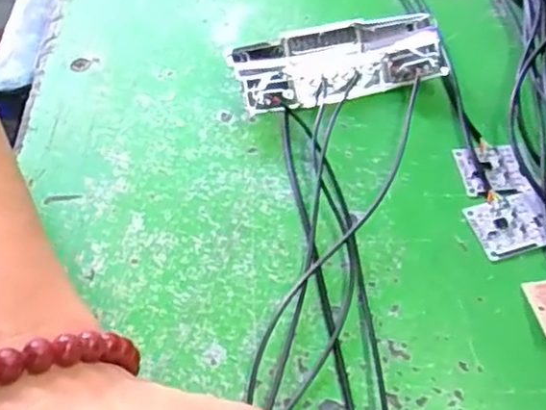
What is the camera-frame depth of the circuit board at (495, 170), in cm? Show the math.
Edges: (452, 150), (531, 188)
Physical size across the view: about 3.8 cm
Apparent size = sqrt((531 - 452)^2 + (188 - 150)^2) = 88 px
Focal length: about 660 px
Depth = focal length * physical size / apparent size = 660 * 3.8 / 88 = 28.5 cm
